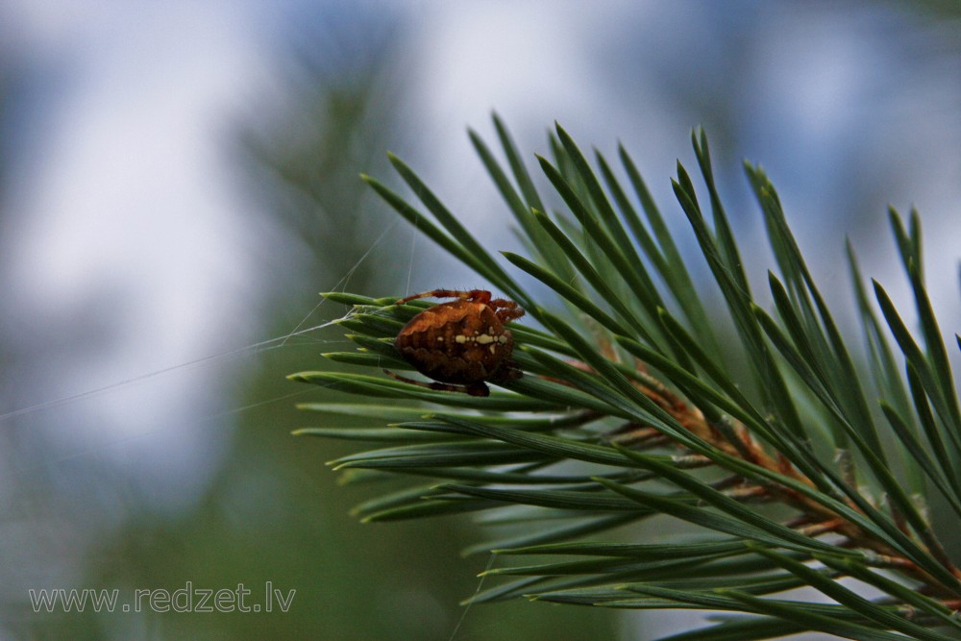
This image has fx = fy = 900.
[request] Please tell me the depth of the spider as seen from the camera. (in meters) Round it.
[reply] 0.10
